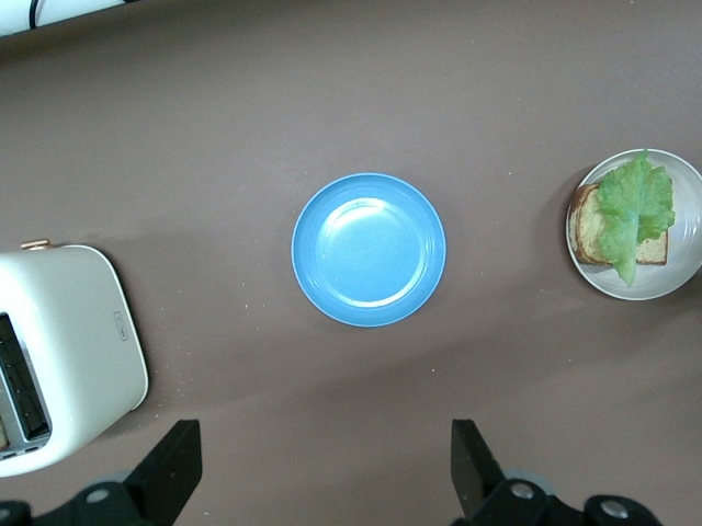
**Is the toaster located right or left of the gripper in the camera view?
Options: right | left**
left

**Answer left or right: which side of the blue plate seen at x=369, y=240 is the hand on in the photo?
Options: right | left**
left

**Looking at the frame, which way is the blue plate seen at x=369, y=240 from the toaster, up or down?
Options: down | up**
up

